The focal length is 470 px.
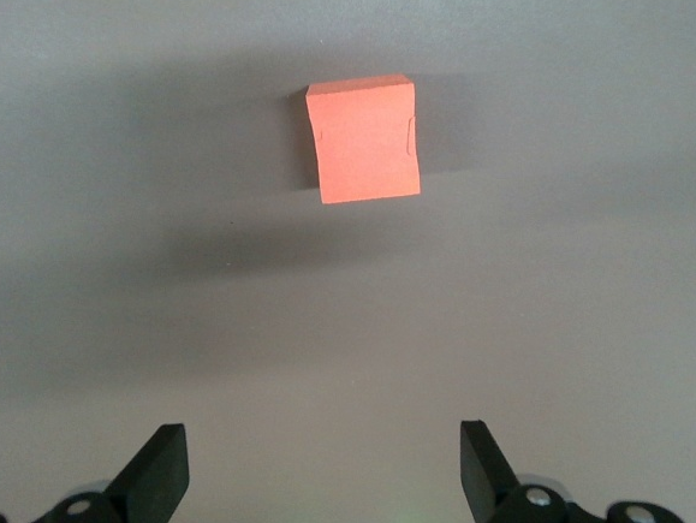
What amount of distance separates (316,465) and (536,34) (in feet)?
1.371

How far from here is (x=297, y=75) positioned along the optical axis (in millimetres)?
301

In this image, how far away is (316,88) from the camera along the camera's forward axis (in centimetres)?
28.3

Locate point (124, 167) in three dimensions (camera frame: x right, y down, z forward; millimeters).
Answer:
(-157, -66, 328)

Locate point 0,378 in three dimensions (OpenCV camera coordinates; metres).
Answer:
(-0.307, 0.103, 0.412)

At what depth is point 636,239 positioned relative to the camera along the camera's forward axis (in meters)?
0.356

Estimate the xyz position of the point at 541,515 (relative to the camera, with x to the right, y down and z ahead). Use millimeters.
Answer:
(41, 54, 97)

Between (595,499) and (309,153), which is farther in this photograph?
(595,499)

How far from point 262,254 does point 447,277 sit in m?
0.146

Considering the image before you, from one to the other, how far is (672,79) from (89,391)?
1.709 feet

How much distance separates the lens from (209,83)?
0.994ft

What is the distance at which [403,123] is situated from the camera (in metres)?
0.260

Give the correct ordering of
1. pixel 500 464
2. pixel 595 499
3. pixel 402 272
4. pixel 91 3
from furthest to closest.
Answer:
1. pixel 595 499
2. pixel 402 272
3. pixel 91 3
4. pixel 500 464

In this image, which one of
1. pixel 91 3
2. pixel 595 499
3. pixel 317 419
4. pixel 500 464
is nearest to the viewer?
pixel 500 464

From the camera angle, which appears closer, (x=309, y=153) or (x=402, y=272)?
(x=309, y=153)

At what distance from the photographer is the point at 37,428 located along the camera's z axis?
17.30 inches

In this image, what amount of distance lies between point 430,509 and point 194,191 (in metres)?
0.408

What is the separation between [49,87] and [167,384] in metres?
0.253

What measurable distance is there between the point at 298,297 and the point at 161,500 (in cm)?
25.0

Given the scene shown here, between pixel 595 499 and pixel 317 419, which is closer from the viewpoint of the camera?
pixel 317 419

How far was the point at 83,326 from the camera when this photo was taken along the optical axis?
388 mm

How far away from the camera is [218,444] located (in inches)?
17.73

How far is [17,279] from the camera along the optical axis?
367mm
